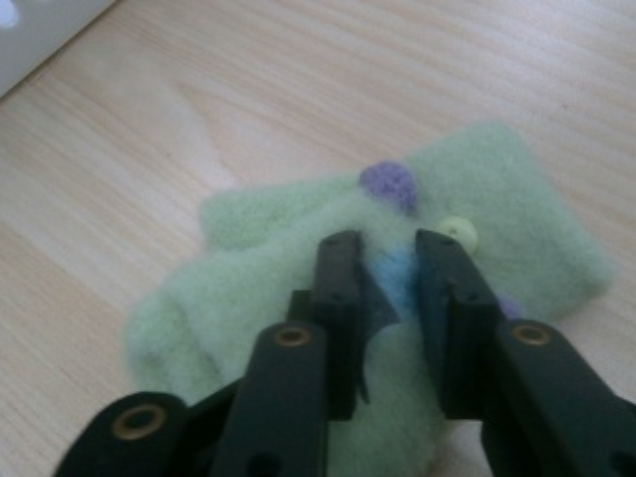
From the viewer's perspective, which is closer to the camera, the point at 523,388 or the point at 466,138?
the point at 523,388

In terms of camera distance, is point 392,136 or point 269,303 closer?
point 269,303

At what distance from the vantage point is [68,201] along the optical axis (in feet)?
0.462

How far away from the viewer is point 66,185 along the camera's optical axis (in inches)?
5.64

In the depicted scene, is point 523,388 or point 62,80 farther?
point 62,80

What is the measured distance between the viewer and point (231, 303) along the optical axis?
0.302 ft

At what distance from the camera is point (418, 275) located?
0.088 m

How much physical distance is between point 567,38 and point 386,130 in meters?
0.074

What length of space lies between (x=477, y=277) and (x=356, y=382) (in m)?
0.028

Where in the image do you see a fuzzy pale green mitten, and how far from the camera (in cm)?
[511,213], 9.8 cm

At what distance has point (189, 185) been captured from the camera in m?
0.138

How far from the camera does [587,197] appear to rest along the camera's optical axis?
0.120 metres

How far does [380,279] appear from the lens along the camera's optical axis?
0.290ft

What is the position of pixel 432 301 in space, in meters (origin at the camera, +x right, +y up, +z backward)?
(0.021, -0.011, -0.077)

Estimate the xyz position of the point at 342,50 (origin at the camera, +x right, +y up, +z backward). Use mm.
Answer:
(9, 67, -153)

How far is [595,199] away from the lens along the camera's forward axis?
120mm

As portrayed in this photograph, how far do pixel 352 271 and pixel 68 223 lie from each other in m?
0.102

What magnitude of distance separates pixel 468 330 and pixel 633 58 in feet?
0.431
